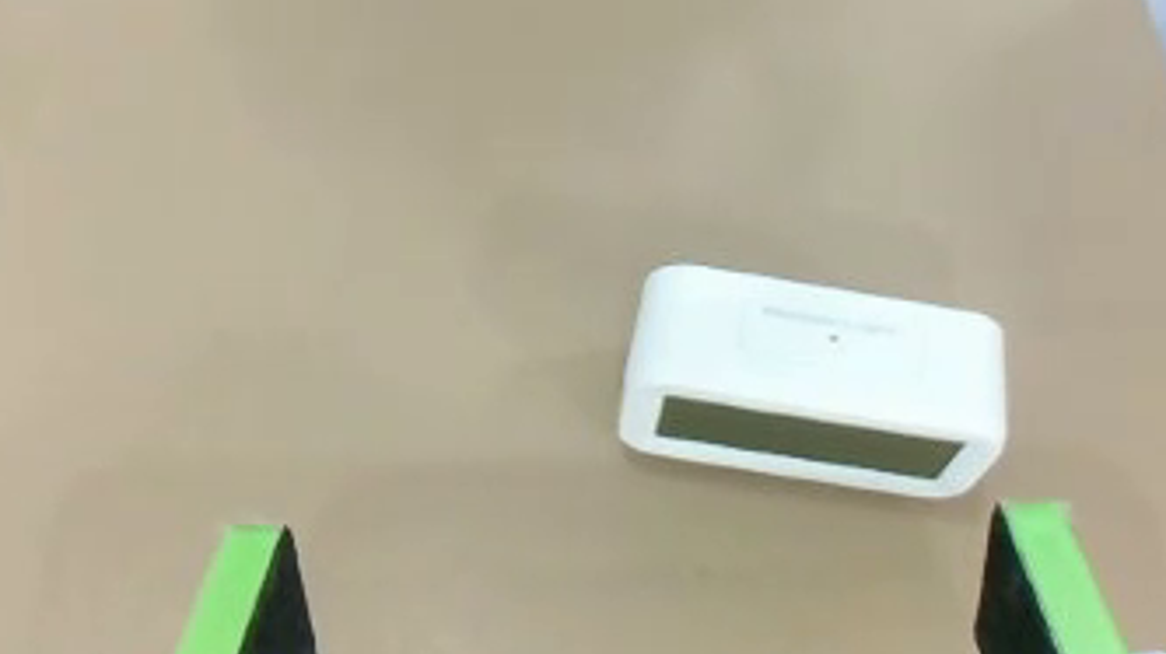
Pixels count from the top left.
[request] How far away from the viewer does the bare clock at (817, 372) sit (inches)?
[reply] Depth: 16.9 in.
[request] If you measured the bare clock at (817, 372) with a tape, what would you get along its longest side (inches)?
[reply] close to 5.3 in
